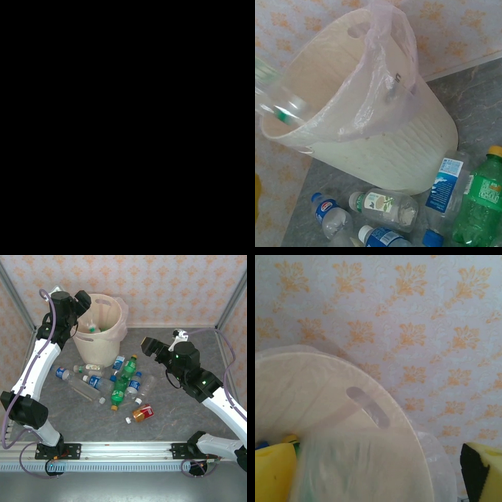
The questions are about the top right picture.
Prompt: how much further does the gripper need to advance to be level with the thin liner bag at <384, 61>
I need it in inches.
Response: ~8.9 inches

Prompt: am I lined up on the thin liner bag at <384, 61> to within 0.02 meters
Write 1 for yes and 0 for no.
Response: 0

